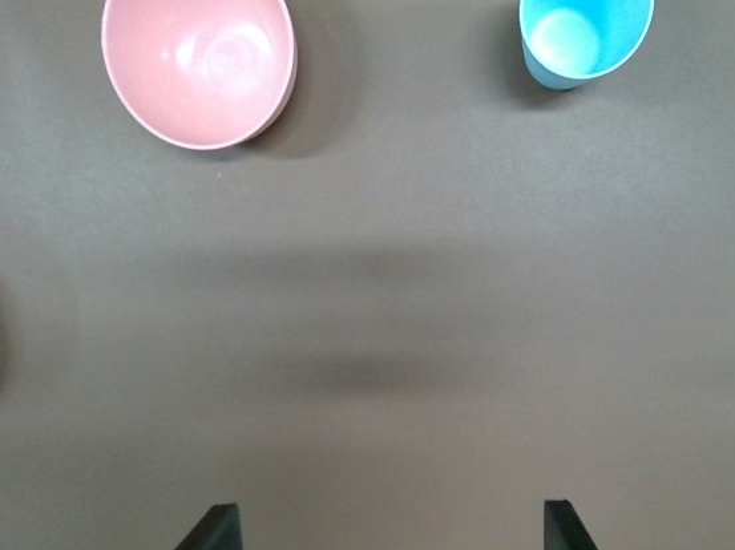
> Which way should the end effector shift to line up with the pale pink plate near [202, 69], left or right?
left
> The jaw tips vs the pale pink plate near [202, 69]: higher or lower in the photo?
lower
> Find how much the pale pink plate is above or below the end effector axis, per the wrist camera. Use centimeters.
up 22.7
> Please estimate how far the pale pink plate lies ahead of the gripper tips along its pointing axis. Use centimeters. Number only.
26.2
